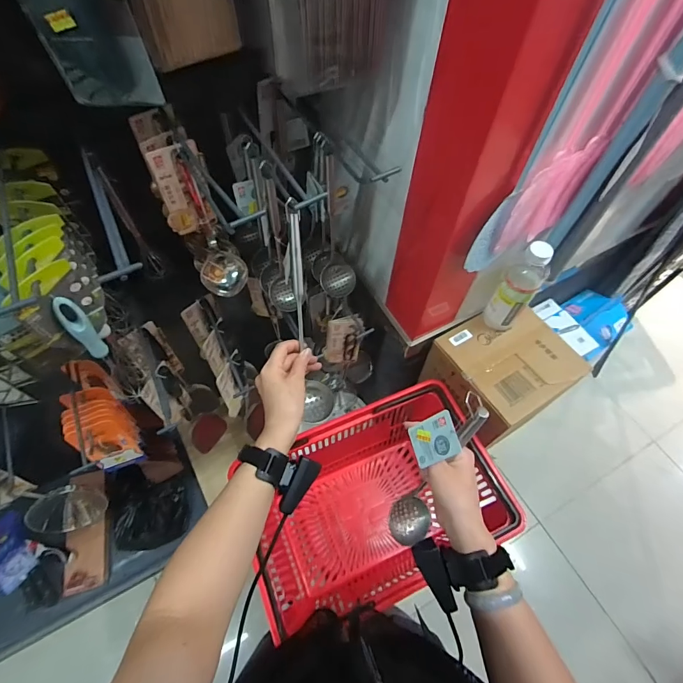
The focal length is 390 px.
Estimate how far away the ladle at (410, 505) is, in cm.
48.6
